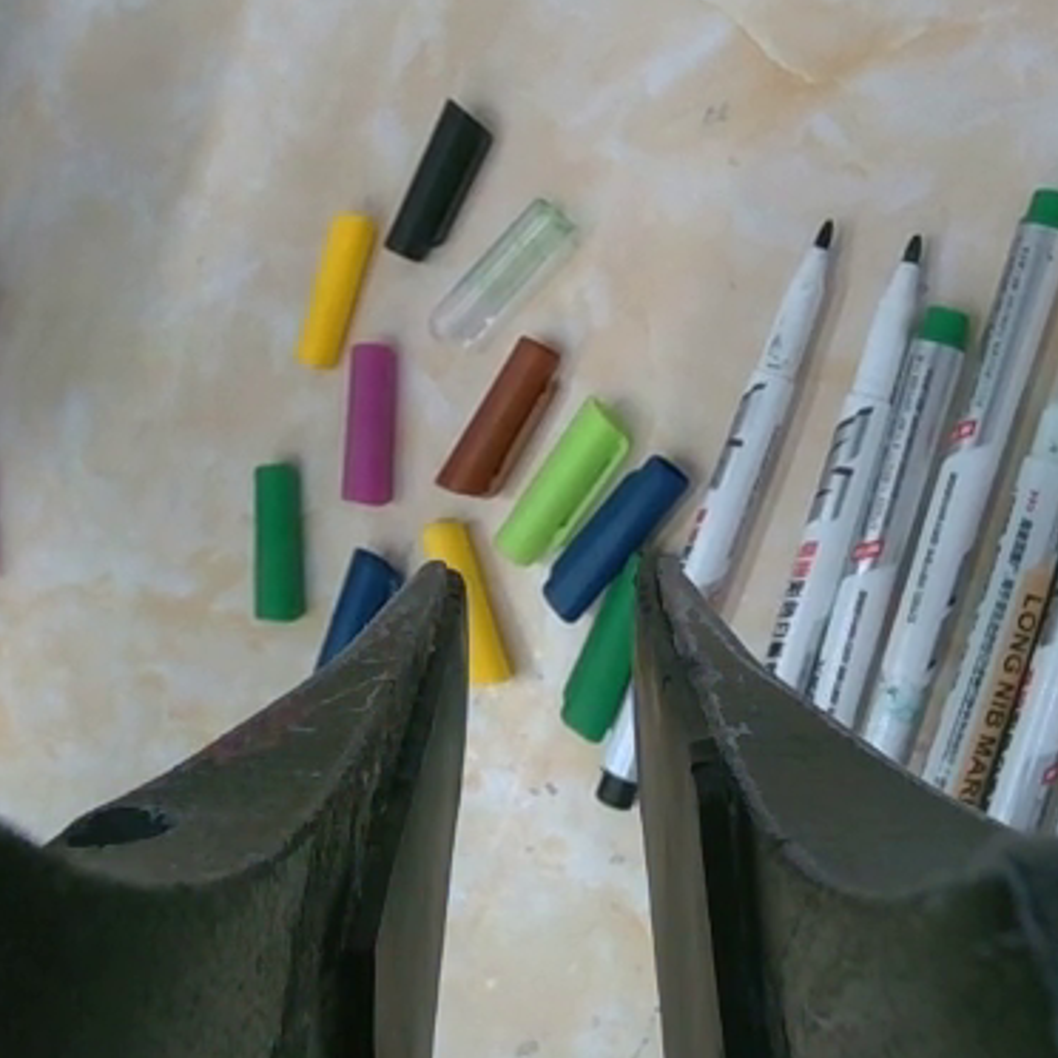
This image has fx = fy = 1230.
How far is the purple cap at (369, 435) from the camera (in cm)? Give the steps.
Actual size ≈ 4.2 cm
Edge pixels: (367, 504), (372, 342)
Apparent size = √((372 - 367)² + (504 - 342)²) = 162 px
Depth = focal length × actual size / apparent size = 1230 × 4.2 / 162 = 31.9 cm
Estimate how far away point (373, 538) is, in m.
0.318
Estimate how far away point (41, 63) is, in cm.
41.3
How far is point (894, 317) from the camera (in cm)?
25.4
